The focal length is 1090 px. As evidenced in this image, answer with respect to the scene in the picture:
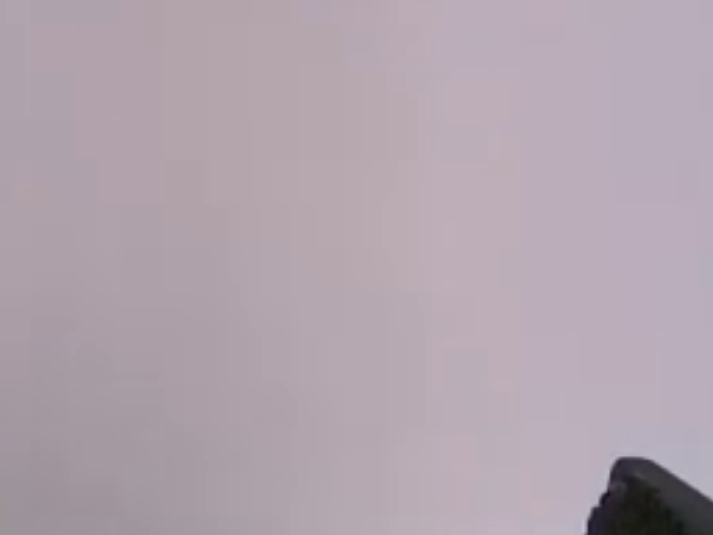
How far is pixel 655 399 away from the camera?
0.31 meters

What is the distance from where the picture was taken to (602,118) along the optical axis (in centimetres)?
33.5

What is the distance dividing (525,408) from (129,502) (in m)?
0.10

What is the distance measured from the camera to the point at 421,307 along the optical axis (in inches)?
12.03

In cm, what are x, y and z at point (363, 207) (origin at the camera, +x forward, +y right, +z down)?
(31.4, 0.1, -1.7)

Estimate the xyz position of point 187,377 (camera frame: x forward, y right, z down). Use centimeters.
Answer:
(28.9, -4.5, 2.9)

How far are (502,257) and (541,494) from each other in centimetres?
6.3

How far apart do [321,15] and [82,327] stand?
0.12m

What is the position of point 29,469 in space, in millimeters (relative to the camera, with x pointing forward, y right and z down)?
(275, -83, 51)

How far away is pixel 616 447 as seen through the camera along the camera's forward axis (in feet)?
0.99

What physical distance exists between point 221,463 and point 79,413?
3.9cm

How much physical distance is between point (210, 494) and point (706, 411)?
132 mm

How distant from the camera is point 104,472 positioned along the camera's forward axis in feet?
0.91

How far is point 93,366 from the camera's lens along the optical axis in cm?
28.6

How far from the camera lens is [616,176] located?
0.33 m

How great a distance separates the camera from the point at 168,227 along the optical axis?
0.30 m

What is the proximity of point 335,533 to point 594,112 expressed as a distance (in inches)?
5.71

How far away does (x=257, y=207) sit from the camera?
0.31m
